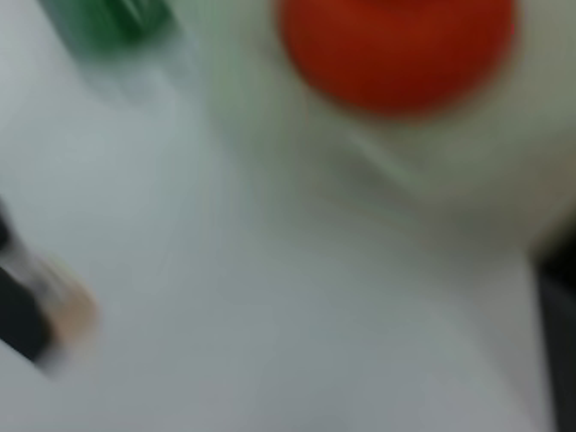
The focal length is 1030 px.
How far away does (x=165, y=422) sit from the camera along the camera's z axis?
36.7cm

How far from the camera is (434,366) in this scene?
1.163 ft

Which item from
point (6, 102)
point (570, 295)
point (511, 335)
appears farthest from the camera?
point (6, 102)

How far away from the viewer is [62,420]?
0.377 m

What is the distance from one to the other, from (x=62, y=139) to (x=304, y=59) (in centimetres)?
12.6

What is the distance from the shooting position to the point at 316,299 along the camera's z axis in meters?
0.379

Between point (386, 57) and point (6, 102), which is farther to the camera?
point (6, 102)

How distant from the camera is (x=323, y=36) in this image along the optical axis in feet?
1.234

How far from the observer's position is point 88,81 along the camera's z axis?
467mm

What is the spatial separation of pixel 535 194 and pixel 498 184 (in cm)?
1.4

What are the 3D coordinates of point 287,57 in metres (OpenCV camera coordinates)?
(0.000, -0.062, 0.404)

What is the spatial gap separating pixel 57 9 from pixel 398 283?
16.2cm

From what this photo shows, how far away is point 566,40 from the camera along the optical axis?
407mm

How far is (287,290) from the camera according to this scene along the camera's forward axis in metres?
0.384

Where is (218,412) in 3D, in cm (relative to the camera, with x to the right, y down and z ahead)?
(-2.4, 6.8, 36.4)

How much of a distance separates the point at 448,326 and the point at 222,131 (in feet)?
0.427

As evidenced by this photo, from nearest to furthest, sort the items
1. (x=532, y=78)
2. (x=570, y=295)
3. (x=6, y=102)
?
(x=570, y=295) → (x=532, y=78) → (x=6, y=102)

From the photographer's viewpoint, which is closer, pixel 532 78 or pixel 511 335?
pixel 511 335

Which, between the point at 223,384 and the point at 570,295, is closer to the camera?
the point at 570,295

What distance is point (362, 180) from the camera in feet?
1.313

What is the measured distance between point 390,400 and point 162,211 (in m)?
0.124

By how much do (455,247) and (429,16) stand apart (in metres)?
0.083

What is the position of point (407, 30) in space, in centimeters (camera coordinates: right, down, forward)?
(4.2, -6.6, 36.9)
